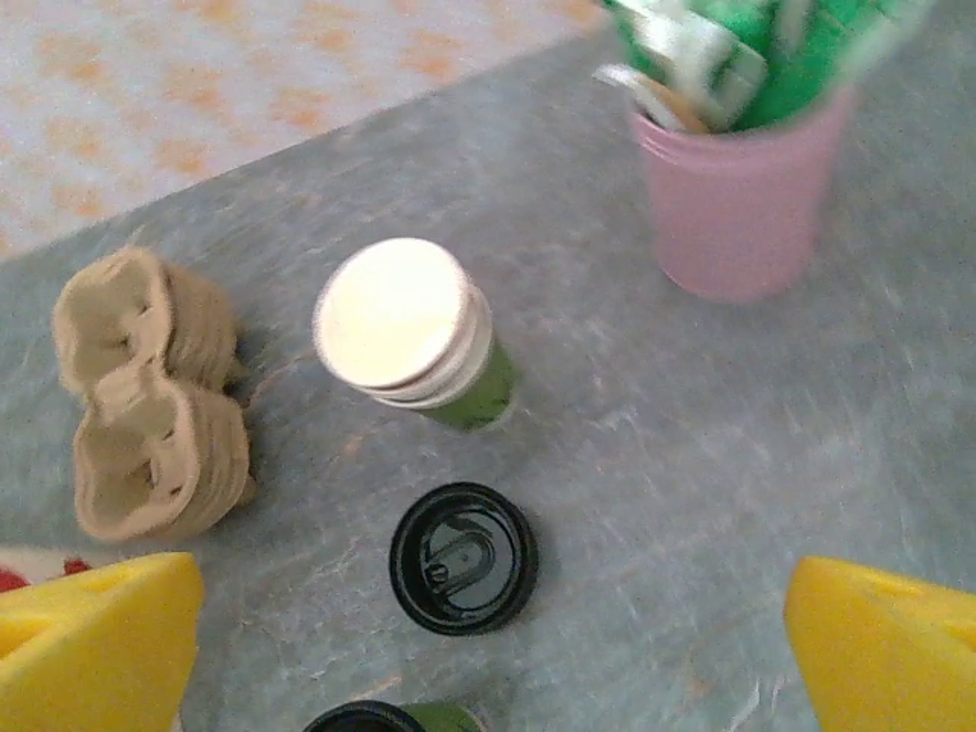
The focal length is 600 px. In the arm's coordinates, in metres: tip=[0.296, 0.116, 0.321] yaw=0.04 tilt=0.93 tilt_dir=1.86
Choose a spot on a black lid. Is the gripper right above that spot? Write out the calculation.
Black lid: pixel (462, 552)
Spot straight below the gripper: (655, 623)
Gap right in the image ≈ -0.111 m
Gap up in the image ≈ 0.042 m
Image right, in the arm's axes = (cos(yaw), sin(yaw)) = (cos(0.04), sin(0.04)) = (0.999, 0.040)
Image up, in the arm's axes = (-sin(yaw), cos(yaw)) = (-0.040, 0.999)
Move = gap right * image right + gap up * image up = -0.111 * (0.999, 0.040) + 0.042 * (-0.040, 0.999) = (-0.113, 0.038) m
Target = tip + move = (0.296, 0.116) + (-0.113, 0.038) = (0.183, 0.154) m
Length of the move = sqrt((-0.113)^2 + 0.038^2) = 0.119 m
Lined up (within 0.02 m)? 0.119 >= 0.02, so no
